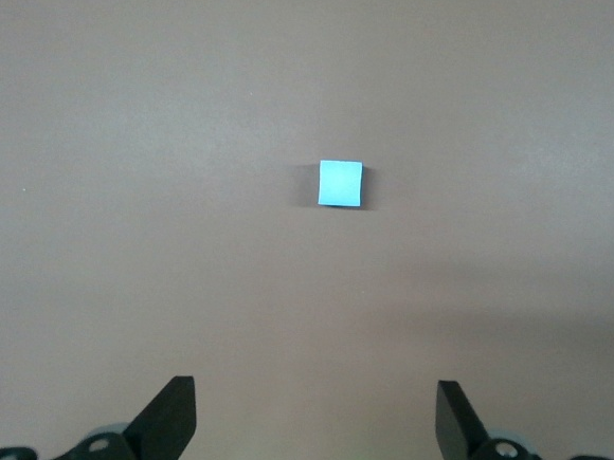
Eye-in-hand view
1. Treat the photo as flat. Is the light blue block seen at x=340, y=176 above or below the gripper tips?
above
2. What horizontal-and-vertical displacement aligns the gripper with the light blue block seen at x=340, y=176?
right: 0.7 centimetres; up: 12.7 centimetres
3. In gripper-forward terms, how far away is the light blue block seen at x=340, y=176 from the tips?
around 42.1 centimetres
